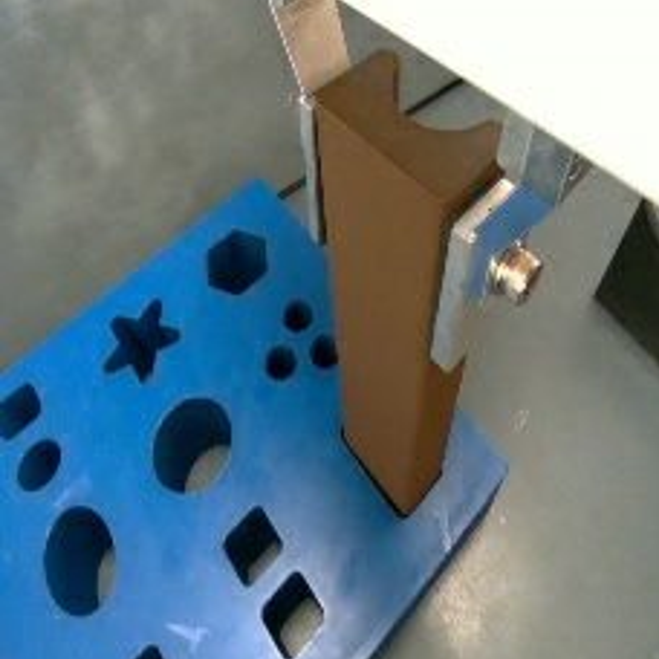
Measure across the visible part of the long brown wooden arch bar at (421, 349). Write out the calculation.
Physical span ≈ 13.9 cm
Opposite edges: (407, 118), (430, 487)
Apparent span = sqrt((430 - 407)^2 + (487 - 118)^2) = 370 px
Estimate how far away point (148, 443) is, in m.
0.245
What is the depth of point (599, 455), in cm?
29.0
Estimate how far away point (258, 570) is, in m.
0.265
